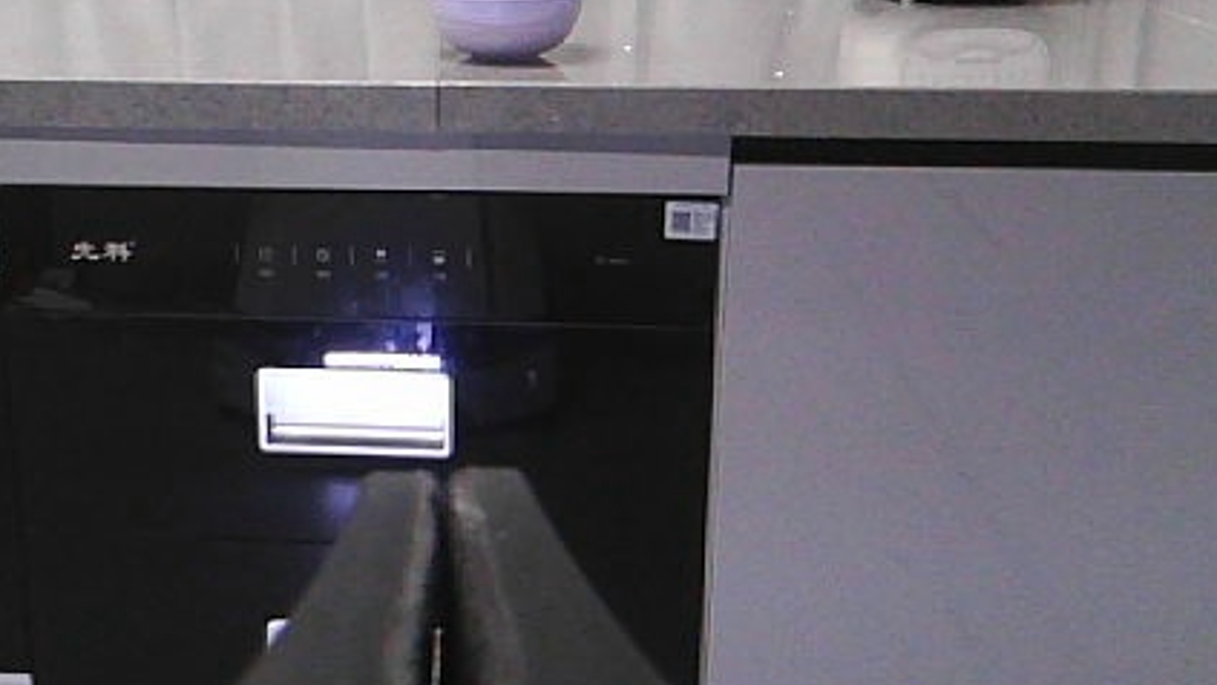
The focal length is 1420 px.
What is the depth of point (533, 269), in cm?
110.4
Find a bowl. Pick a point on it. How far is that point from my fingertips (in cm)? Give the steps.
Where the fingertips would meet: pixel (446, 576), depth ~ 12.0 cm
Bowl: pixel (496, 18), depth ~ 111.0 cm
Forward = object depth - fingertip depth = 111.0 - 12.0 = 99.0 cm
Right of the fingertips ~ 4.0 cm
Down from the fingertips ~ -18.8 cm
Straight-line distance = sqrt(forward**2 + right**2 + down**2) = sqrt(99.0**2 + 4.0**2 + (-18.8)**2) = 100.8 cm
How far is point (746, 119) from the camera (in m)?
1.04
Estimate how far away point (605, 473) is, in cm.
114.9
